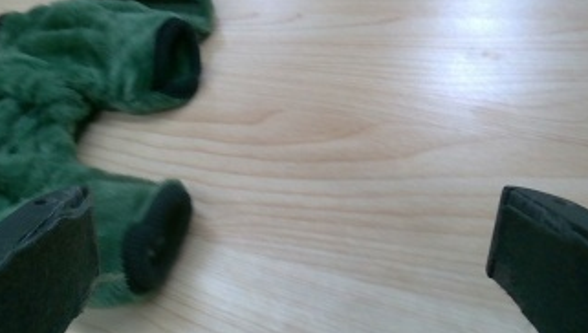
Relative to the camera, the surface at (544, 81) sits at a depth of 21.3 centimetres.
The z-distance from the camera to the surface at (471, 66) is 22.7 centimetres.
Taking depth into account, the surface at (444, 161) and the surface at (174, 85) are 15.4 centimetres apart.
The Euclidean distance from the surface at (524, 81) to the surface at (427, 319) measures 14.0 centimetres.
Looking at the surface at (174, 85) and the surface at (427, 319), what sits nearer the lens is the surface at (427, 319).
